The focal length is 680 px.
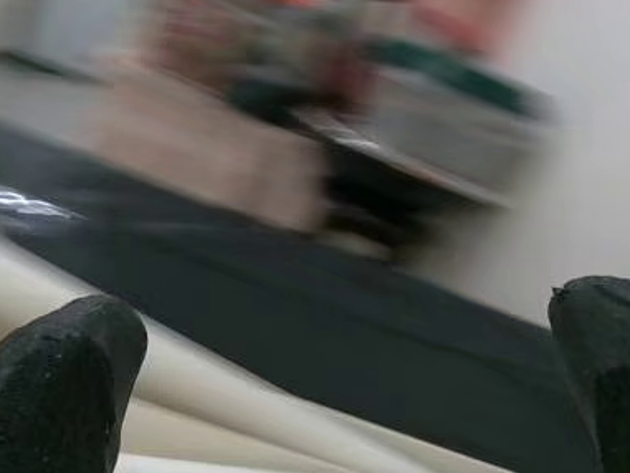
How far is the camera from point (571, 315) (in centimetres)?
9.7

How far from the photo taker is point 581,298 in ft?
0.313

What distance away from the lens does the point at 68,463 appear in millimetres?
74

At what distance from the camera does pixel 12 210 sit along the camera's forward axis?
1.771ft

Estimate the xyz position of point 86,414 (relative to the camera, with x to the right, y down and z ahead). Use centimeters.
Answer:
(-2.7, 2.1, 7.9)

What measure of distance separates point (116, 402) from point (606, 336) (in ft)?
0.212

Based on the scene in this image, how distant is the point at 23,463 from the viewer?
65mm

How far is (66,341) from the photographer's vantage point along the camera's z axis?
0.079 meters

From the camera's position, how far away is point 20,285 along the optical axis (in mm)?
340

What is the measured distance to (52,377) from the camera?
7.3 centimetres

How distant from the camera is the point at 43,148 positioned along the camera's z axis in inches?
29.12

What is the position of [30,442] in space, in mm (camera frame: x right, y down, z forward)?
(-29, 21, 67)

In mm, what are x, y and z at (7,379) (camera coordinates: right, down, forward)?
(-32, 15, 70)
